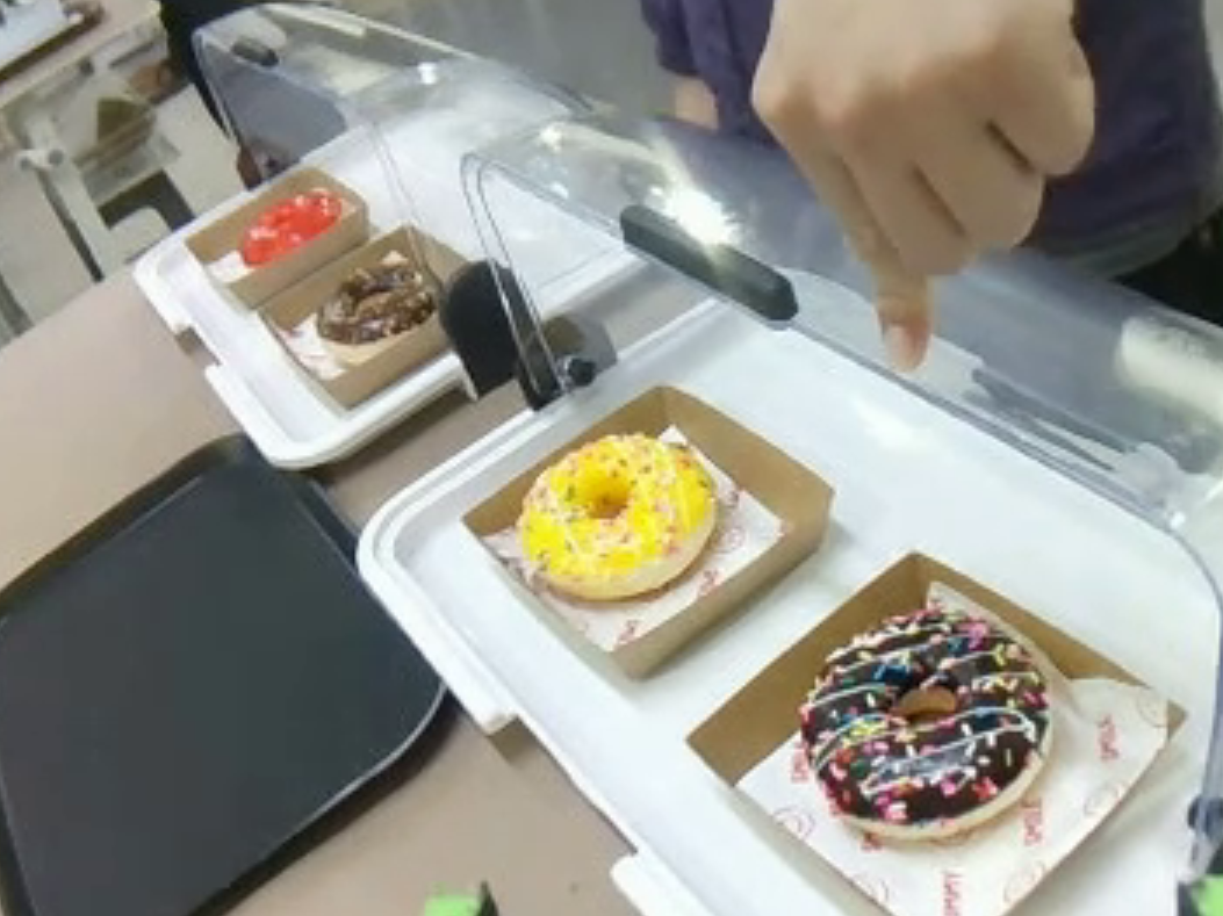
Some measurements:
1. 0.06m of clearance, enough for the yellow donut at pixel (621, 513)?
no
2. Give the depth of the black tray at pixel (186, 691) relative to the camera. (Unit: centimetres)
around 62.2cm
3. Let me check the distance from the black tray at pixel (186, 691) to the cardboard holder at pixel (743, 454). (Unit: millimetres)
around 321mm
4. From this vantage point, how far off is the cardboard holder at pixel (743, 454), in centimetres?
around 59.6cm
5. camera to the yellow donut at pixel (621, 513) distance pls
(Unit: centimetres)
around 57.6cm
